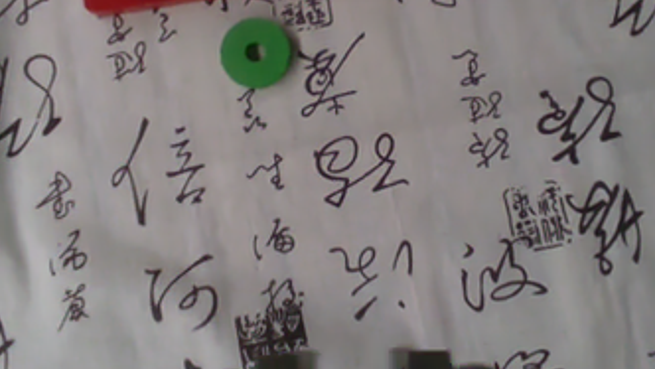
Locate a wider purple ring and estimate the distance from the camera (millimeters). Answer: not found
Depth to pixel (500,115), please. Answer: 427 mm
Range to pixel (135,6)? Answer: 431 mm
